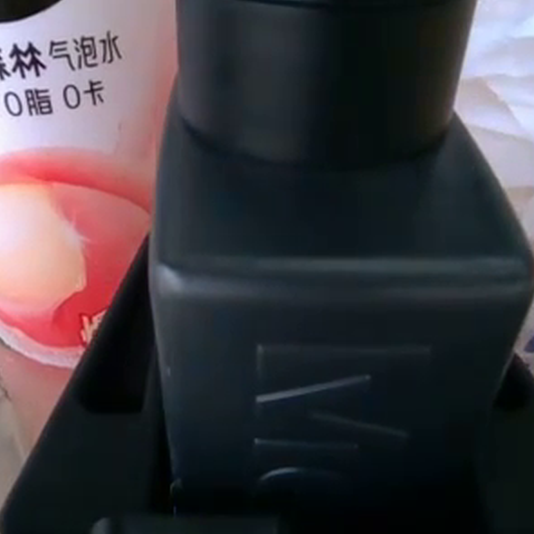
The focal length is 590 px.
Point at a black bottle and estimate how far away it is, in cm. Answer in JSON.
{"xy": [344, 267], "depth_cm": 5.7}
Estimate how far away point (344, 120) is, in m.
0.06
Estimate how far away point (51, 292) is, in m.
0.12
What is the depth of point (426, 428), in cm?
6.7
